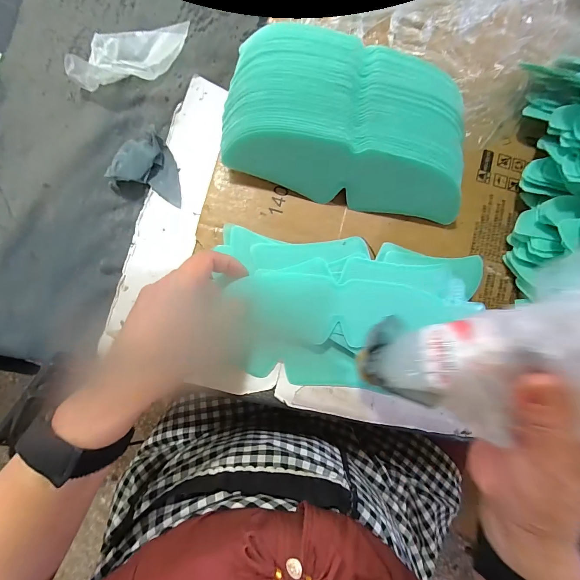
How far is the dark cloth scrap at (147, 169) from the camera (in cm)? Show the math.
Opposite edges: (104, 174), (178, 174)
True size: about 7.3 cm
Apparent size = 178 - 104 = 74 px
Focal length: about 310 px
Depth = focal length * true size / apparent size = 310 * 7.3 / 74 = 30.6 cm
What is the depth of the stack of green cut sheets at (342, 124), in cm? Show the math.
Opposite edges: (225, 100), (463, 161)
True size: about 24.0 cm
Apparent size = sqrt((463 - 225)^2 + (161 - 100)^2) = 246 px
Depth = focal length * true size / apparent size = 310 * 24.0 / 246 = 30.2 cm
